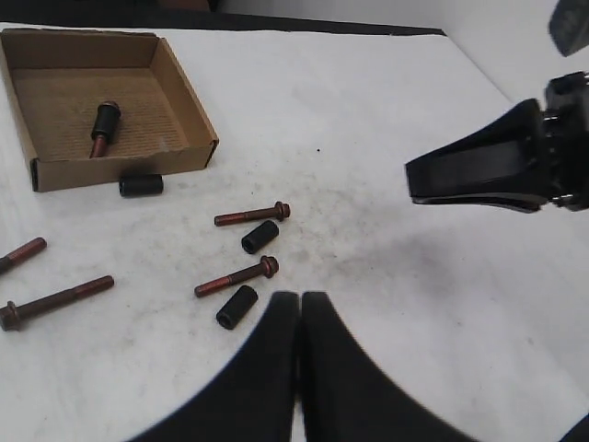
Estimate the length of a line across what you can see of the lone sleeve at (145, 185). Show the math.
True size ≈ 3.6 cm
Endpoints: (119, 187), (163, 184)
Size in pixels = √((163 − 119)² + (187 − 184)²) = 44 px
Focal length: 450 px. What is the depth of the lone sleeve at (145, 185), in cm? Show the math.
Distance from the camera = focal length × true size ÷ size in pixels = 450 × 3.6 ÷ 44 = 36.8 cm
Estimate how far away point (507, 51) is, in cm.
80.1
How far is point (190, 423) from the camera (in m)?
0.06
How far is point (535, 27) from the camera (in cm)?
75.4
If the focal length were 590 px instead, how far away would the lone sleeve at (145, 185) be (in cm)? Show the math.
Distance from the camera = focal length × true size ÷ size in pixels = 590 × 3.6 ÷ 44 = 48.3 cm
